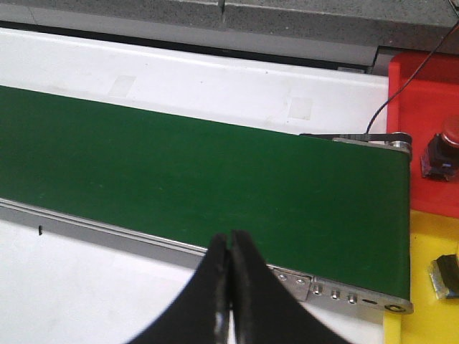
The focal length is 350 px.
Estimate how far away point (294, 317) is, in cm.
6.8
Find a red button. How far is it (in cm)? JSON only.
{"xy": [450, 132], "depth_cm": 35.8}
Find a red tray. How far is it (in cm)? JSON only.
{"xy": [429, 99], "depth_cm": 48.3}
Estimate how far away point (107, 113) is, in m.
0.421
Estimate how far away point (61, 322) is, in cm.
35.8
